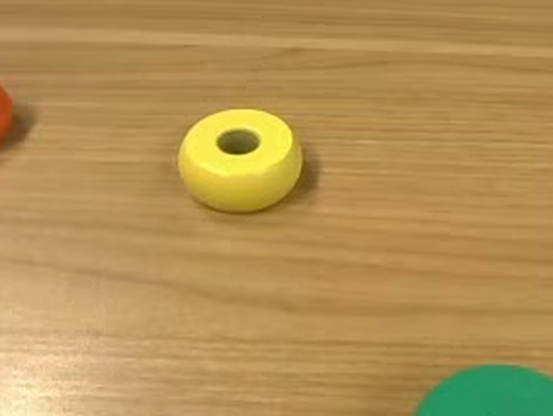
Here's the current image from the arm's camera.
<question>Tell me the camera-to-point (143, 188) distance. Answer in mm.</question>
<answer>about 320mm</answer>
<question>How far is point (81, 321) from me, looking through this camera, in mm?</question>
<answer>about 269mm</answer>
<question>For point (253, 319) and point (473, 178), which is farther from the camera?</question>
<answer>point (473, 178)</answer>
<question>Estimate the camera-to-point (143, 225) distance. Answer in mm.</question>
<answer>about 303mm</answer>
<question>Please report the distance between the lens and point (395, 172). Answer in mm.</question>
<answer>about 319mm</answer>
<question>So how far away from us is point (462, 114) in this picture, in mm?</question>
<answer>about 348mm</answer>
